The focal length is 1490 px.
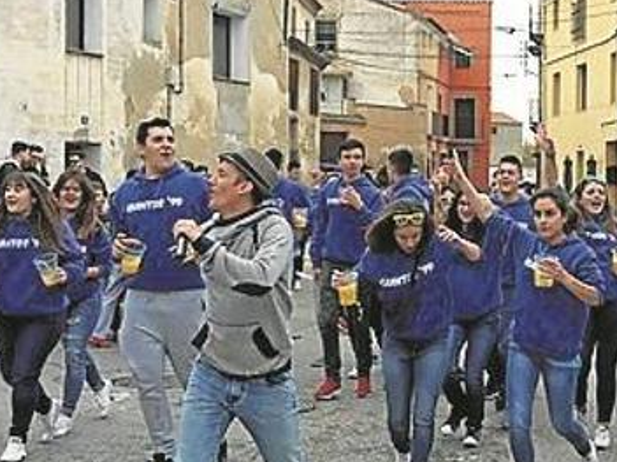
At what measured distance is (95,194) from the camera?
964 centimetres

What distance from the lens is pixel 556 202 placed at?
785cm

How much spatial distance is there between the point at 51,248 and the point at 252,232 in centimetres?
283

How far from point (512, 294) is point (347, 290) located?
45.0 inches

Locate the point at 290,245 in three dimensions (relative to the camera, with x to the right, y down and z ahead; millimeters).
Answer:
(-68, 55, 5835)

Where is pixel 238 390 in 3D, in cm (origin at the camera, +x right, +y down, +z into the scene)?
(-28, 64, 591)

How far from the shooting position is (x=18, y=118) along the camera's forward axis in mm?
21784

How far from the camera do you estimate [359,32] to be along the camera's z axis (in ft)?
204

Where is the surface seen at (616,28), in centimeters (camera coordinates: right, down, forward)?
(810, -532, 3886)

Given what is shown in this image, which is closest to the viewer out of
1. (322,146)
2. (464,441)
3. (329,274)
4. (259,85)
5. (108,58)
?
(464,441)

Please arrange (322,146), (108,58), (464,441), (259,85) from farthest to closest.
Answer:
(322,146) → (259,85) → (108,58) → (464,441)

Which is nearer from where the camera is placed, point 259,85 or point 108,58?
point 108,58

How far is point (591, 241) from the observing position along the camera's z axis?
31.4 ft

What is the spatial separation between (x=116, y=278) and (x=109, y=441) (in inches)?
44.2

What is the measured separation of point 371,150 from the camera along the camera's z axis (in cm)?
6348

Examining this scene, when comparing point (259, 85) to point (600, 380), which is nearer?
point (600, 380)

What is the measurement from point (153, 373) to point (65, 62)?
15614 mm

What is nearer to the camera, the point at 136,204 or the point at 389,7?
the point at 136,204

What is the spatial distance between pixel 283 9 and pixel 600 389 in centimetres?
2302

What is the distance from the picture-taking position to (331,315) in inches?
460

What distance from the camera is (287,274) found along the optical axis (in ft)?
19.5

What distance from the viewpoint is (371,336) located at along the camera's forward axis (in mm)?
12312

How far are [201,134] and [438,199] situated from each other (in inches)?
747
